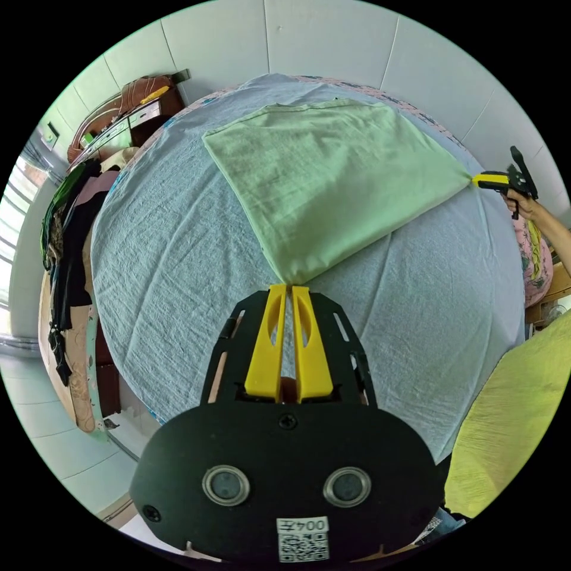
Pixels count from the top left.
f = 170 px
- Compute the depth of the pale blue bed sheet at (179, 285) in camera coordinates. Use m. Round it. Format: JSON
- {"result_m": 0.17}
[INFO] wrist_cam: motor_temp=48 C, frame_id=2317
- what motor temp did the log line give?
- The log gives a motor temp of 48 C.
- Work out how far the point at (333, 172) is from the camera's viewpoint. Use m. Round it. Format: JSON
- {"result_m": 0.18}
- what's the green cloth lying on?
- a light blue sheet
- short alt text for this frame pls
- Two grippers holding a green cloth on a bed
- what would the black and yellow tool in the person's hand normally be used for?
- It's a gripper, used for grasping and holding things.
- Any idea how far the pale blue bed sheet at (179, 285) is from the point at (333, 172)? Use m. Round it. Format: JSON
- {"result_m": 0.24}
